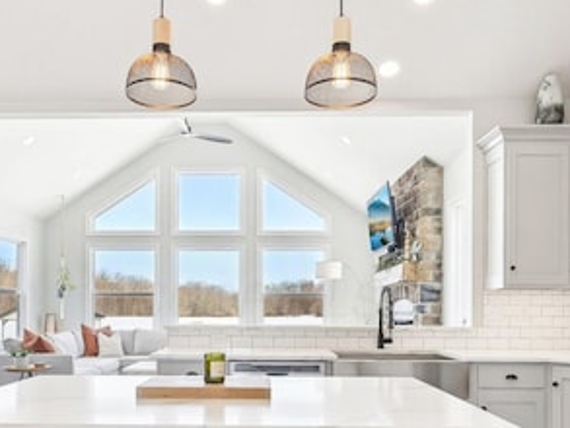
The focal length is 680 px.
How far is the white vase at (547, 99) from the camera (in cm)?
426.2
